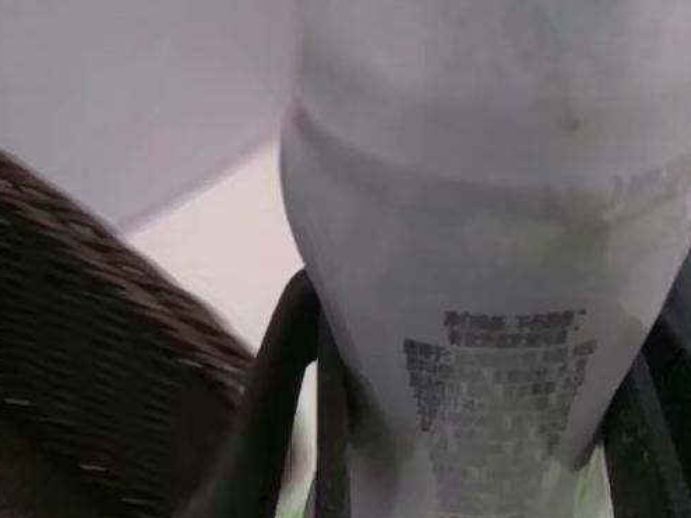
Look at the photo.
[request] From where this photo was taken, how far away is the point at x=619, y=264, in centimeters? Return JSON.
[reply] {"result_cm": 10.7}
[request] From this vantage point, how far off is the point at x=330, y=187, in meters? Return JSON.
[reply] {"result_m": 0.111}
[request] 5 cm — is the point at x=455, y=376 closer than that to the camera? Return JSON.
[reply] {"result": false}
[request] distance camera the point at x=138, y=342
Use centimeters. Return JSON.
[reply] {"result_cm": 26.5}
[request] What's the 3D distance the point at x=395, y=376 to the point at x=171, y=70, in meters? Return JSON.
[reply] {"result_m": 0.314}
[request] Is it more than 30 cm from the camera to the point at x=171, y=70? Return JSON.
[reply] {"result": true}
